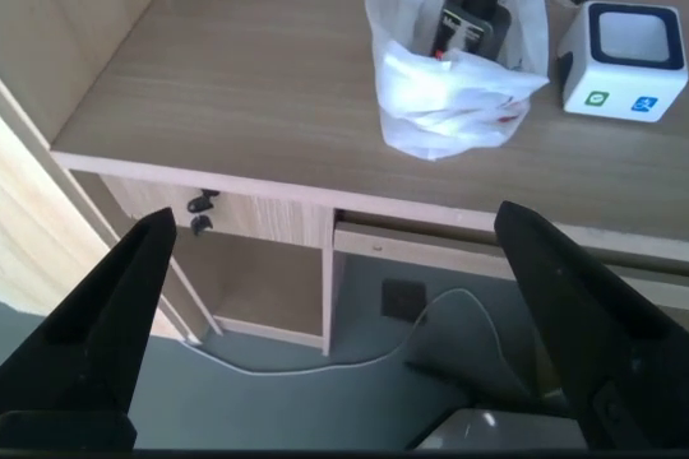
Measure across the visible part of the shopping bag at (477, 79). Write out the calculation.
True size: about 15.3 cm
Opposite edges: (377, 79), (546, 79)
Size in the image = 546 - 377 = 169 px
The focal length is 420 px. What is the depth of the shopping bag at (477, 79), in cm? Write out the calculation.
Depth = focal length * true size / size in the image = 420 * 15.3 / 169 = 38.0 cm
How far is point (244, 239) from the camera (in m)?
1.040
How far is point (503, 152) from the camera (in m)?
0.427
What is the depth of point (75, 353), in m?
0.079
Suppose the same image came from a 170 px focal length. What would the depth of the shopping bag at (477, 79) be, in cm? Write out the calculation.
Depth = focal length * true size / size in the image = 170 * 15.3 / 169 = 15.4 cm
